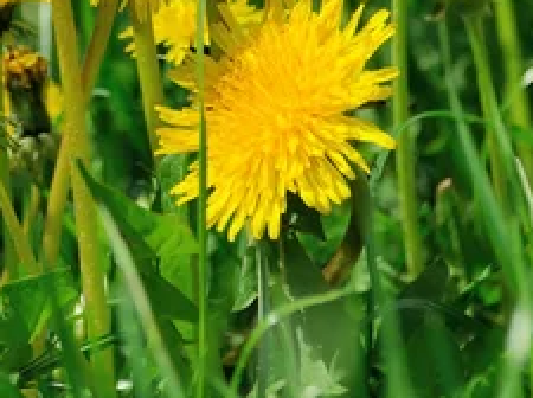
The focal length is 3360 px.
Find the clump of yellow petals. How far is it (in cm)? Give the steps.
Position in the image: (285, 112)
Edges: (212, 226), (361, 8)
Apparent size = sqrt((361 - 212)^2 + (226 - 8)^2) = 264 px
Physical size: about 4.3 cm
Distance = focal length * physical size / apparent size = 3360 * 4.3 / 264 = 54.7 cm
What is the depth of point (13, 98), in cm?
59.9
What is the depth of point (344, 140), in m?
0.54
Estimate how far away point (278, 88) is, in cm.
54.7
